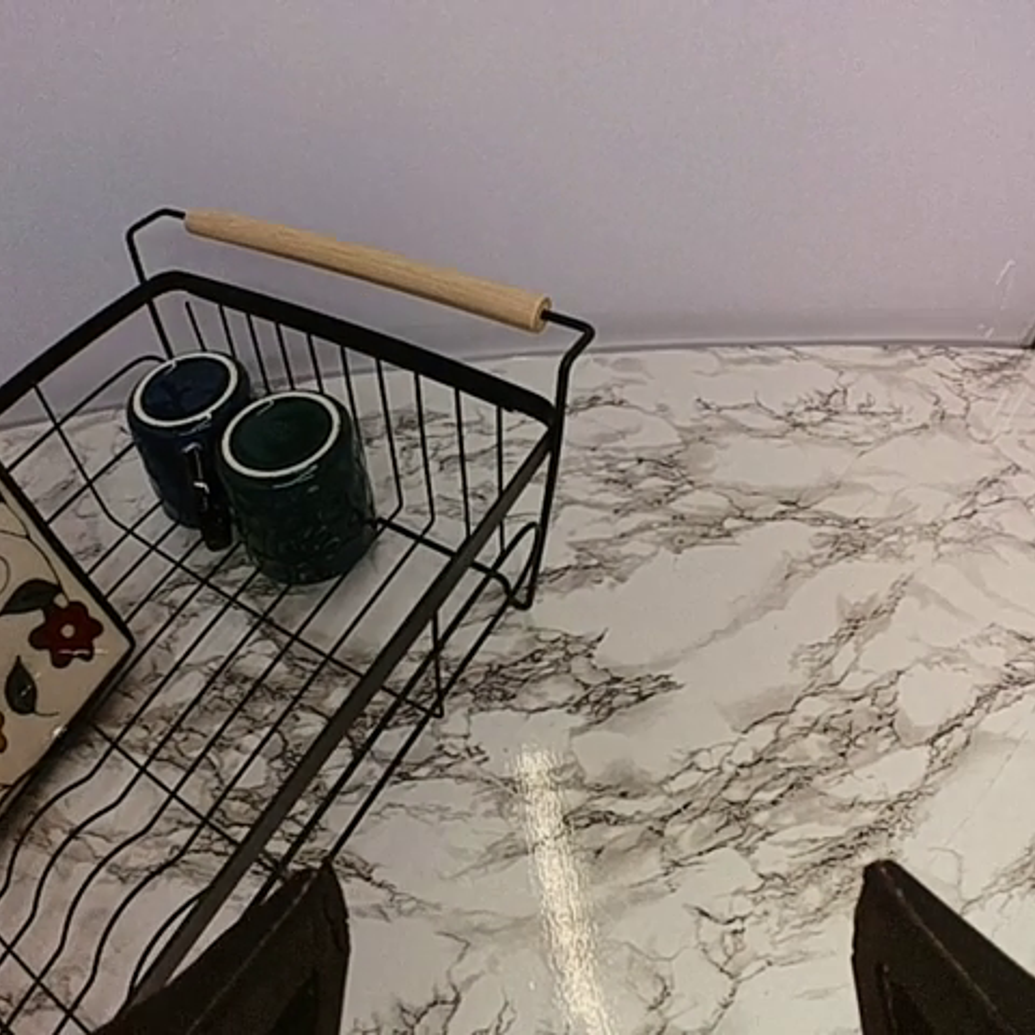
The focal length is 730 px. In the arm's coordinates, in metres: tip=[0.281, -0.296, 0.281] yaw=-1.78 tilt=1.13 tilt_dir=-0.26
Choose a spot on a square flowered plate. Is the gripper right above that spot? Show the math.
Square flowered plate: at (5, 641)
Spot straight below the gripper: (542, 1003)
Error right in the picture ≈ -0.308 m
Error up in the picture ≈ 0.135 m
Picture right, in the arm's axes = (cos(yaw), sin(yaw)) = (cos(-1.78), sin(-1.78)) = (-0.208, -0.978)
Picture up, in the arm's axes = (-sin(yaw), cos(yaw)) = (0.978, -0.208)
Move = error right · picture right + error up · picture up = -0.308 · (-0.208, -0.978) + 0.135 · (0.978, -0.208) = (0.196, 0.273) m
New position = tip + move = (0.281, -0.296) + (0.196, 0.273) = (0.477, -0.023) m
Length of the move = √(0.196² + 0.273²) = 0.336 m
Lined up (within 0.02 m)? 0.336 ≥ 0.02, so no
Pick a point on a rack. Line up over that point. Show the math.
Rack: at (268, 706)
Spot straight below the gripper: (542, 1003)
Error right in the picture ≈ -0.164 m
Error up in the picture ≈ 0.153 m
Picture right, in the arm's axes = (cos(yaw), sin(yaw)) = (cos(-1.78), sin(-1.78)) = (-0.208, -0.978)
Picture up, in the arm's axes = (-sin(yaw), cos(yaw)) = (0.978, -0.208)
Move = error right · picture right + error up · picture up = -0.164 · (-0.208, -0.978) + 0.153 · (0.978, -0.208) = (0.184, 0.129) m
New position = tip + move = (0.281, -0.296) + (0.184, 0.129) = (0.465, -0.167) m
Length of the move = √(0.184² + 0.129²) = 0.225 m
Already lined up (within 0.02 m)? 0.225 ≥ 0.02, so no
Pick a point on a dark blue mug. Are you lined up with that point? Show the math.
Dark blue mug: at (182, 408)
Spot straight below the gripper: (542, 1003)
Error right in the picture ≈ -0.229 m
Error up in the picture ≈ 0.284 m
Picture right, in the arm's axes = (cos(yaw), sin(yaw)) = (cos(-1.78), sin(-1.78)) = (-0.208, -0.978)
Picture up, in the arm's axes = (-sin(yaw), cos(yaw)) = (0.978, -0.208)
Move = error right · picture right + error up · picture up = -0.229 · (-0.208, -0.978) + 0.284 · (0.978, -0.208) = (0.325, 0.165) m
New position = tip + move = (0.281, -0.296) + (0.325, 0.165) = (0.606, -0.131) m
Length of the move = √(0.325² + 0.165²) = 0.364 m
Lined up (within 0.02 m)? 0.364 ≥ 0.02, so no
